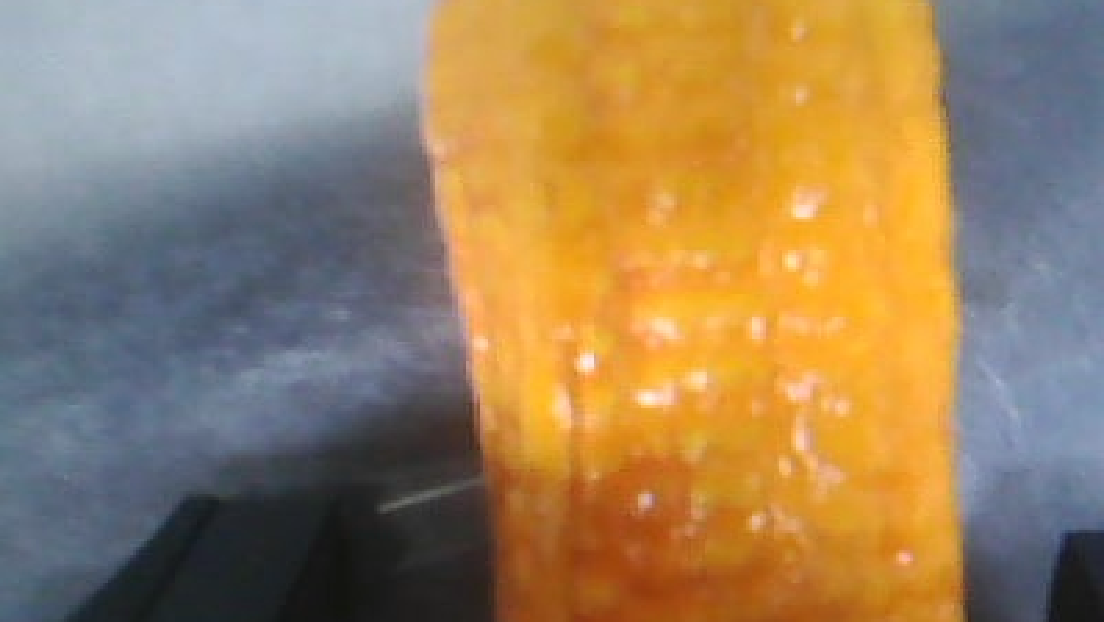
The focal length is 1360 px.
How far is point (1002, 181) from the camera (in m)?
0.140
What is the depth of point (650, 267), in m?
0.095
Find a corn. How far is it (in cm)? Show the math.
Pixel: (686, 140)
Opposite edges: (480, 437), (951, 408)
Apparent size = √((951 − 480)² + (437 − 408)²) = 472 px
Real size ≈ 3.6 cm
Depth = focal length × real size ÷ apparent size = 1360 × 3.6 ÷ 472 = 10.4 cm
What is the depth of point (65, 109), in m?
0.134
